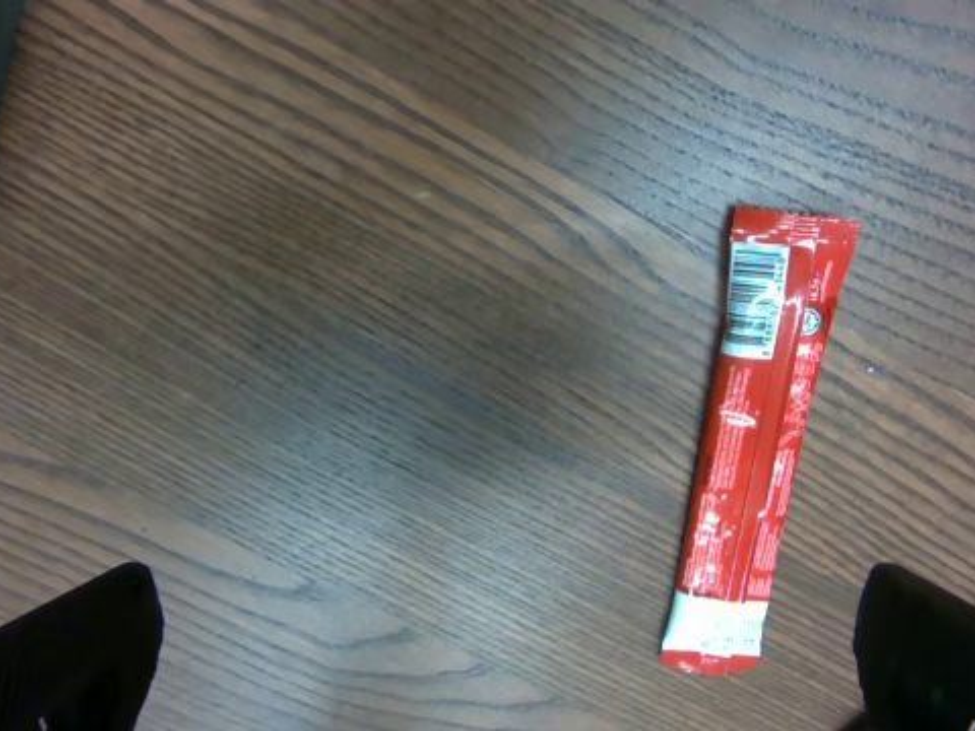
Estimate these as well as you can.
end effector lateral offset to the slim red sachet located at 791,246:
Right 8 cm
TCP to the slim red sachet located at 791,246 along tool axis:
11 cm
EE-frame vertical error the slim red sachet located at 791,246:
Up 2 cm
